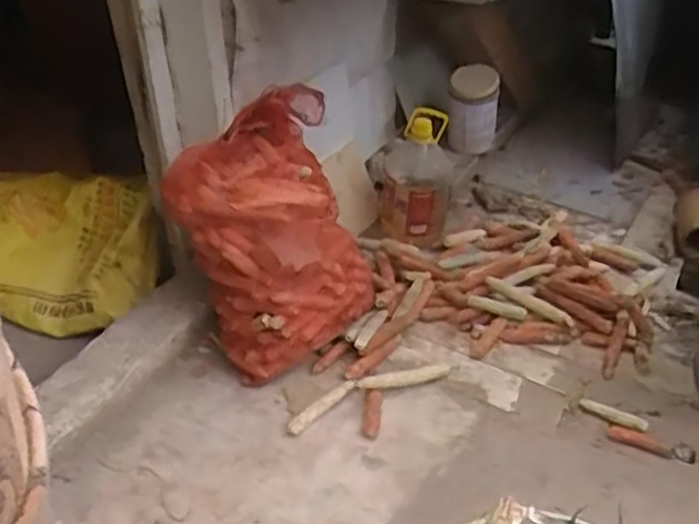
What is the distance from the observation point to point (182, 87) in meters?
1.522

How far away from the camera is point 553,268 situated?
5.650 feet

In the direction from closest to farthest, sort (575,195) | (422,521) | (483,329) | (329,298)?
(422,521)
(329,298)
(483,329)
(575,195)

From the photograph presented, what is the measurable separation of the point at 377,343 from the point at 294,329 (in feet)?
0.640

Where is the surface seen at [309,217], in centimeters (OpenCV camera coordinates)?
(-7.9, -8.9, 148.5)

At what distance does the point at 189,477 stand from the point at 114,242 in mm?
648

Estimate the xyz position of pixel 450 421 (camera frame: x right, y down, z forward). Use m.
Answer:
(0.197, 0.311, 1.452)

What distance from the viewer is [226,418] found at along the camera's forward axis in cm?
147.1

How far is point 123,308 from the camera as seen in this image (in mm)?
1752

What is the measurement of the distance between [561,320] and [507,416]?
27.8 cm

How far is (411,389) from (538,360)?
0.299 metres

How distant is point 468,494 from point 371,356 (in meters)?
0.350

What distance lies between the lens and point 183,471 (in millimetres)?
1401

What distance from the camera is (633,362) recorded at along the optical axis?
5.248 feet

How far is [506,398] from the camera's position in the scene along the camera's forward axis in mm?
1519

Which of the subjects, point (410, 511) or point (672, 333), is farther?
point (672, 333)

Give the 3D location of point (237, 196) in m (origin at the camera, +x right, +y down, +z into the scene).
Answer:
(-0.215, -0.126, 1.431)

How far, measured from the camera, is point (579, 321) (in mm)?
1639

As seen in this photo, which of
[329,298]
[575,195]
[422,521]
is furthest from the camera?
[575,195]

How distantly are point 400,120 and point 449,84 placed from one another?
16.3 centimetres

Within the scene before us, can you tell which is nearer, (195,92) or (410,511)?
(410,511)

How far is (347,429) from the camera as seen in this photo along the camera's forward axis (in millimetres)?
1460
